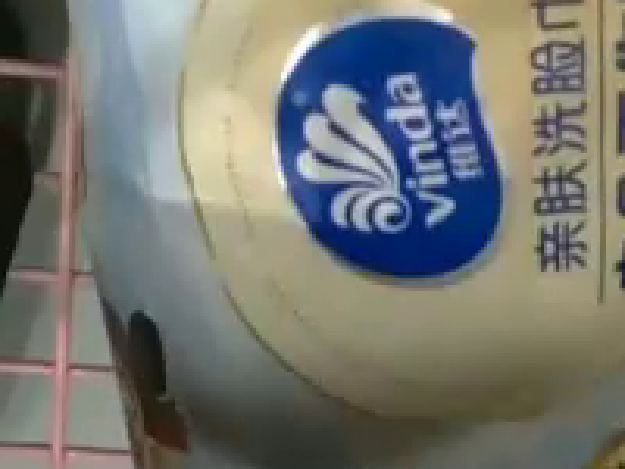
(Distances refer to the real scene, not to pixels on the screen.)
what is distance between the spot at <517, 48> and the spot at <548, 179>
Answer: 0.013 metres
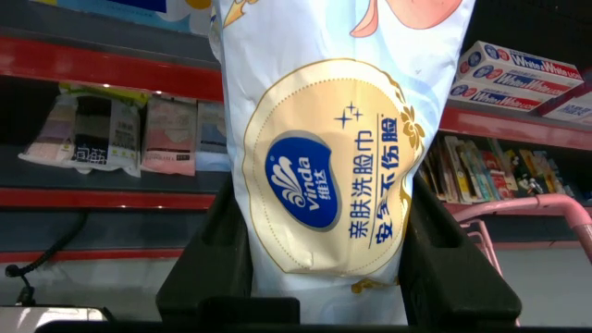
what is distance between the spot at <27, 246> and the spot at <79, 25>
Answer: 0.863 metres
